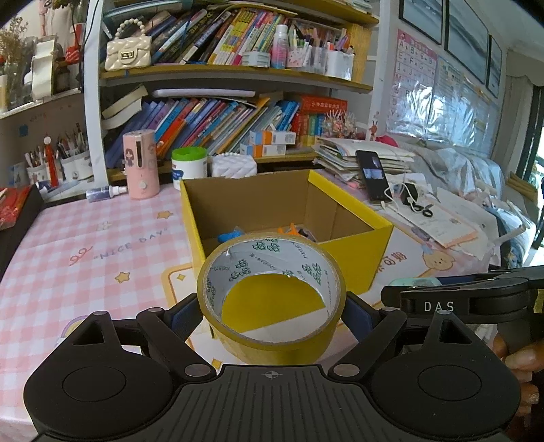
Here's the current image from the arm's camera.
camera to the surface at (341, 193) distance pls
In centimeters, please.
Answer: 39 cm
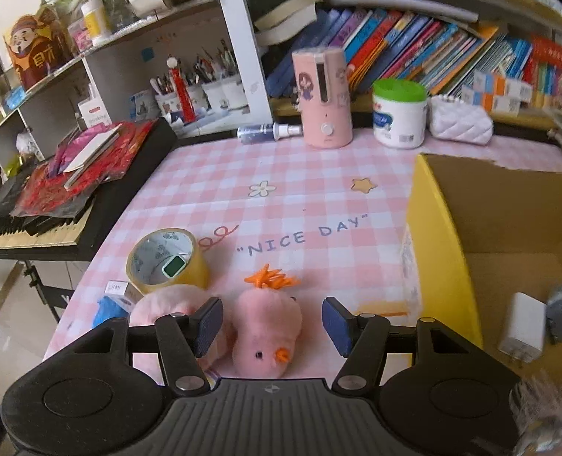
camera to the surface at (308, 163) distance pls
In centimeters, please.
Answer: 42 cm
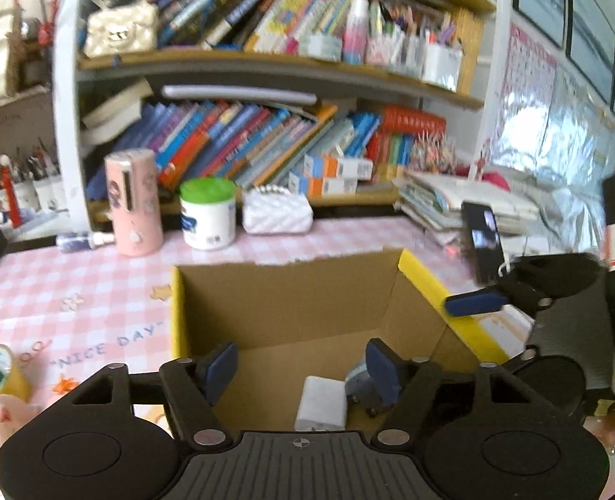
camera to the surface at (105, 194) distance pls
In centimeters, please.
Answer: 53 cm
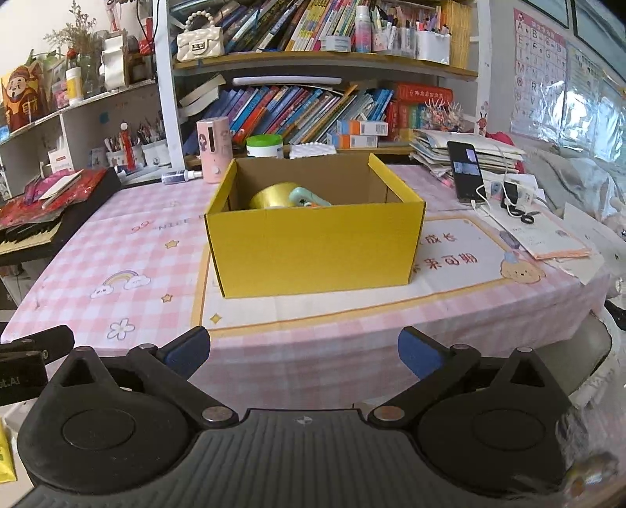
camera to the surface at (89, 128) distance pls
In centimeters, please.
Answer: 79 cm
